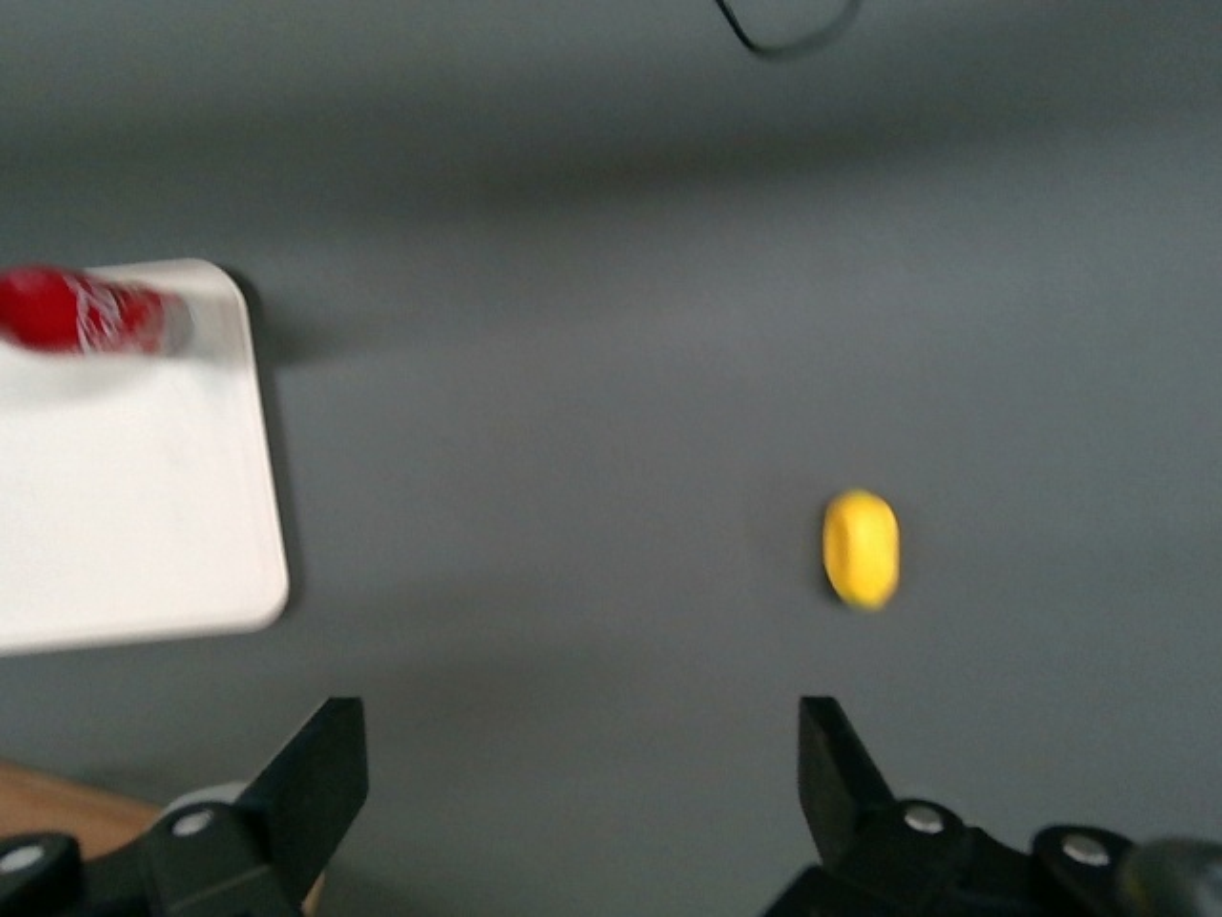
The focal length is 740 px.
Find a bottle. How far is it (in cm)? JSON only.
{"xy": [58, 310], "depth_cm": 40.7}
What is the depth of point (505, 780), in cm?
56.4
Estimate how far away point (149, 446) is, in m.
0.526
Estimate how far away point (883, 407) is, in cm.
54.8
